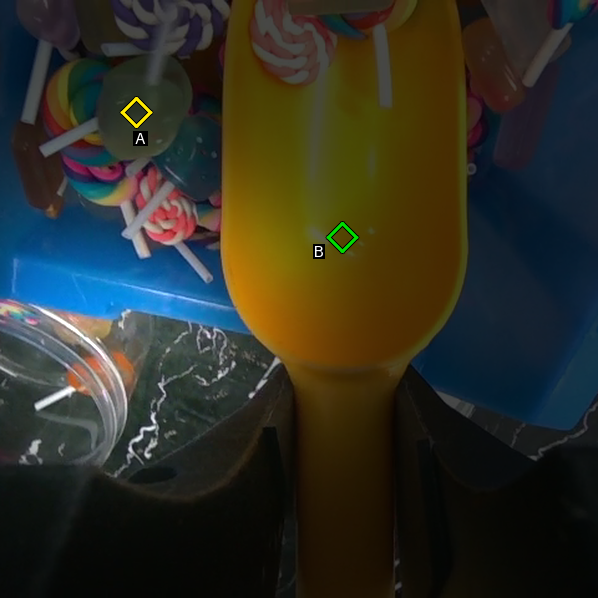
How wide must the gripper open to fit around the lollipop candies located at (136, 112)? ~0.9 inches.
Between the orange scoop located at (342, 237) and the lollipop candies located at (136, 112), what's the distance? ~2.4 inches.
